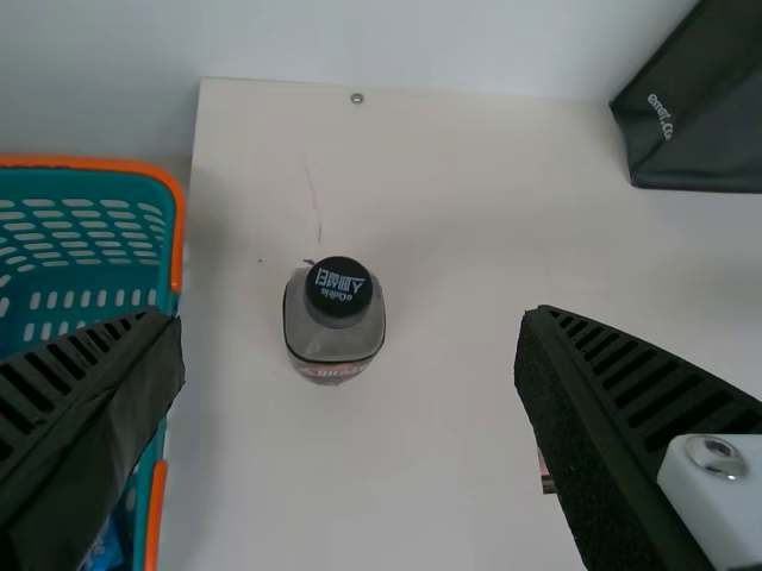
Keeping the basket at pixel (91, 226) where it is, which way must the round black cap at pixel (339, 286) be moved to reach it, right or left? Left.
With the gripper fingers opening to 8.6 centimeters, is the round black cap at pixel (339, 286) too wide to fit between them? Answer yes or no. No.
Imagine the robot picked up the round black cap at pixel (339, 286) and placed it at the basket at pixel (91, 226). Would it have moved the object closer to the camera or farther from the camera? Farther.
